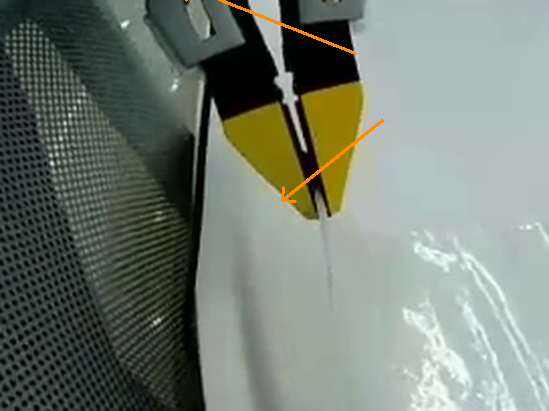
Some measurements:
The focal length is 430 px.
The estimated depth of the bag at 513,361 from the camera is 17 cm.
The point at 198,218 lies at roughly 23 cm from the camera.
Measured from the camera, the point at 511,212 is 25 cm away.
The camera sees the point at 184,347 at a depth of 19 cm.
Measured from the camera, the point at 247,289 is 20 cm away.
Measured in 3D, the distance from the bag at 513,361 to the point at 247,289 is 13 cm.
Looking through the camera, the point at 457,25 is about 51 cm away.
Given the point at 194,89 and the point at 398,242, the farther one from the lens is the point at 194,89.
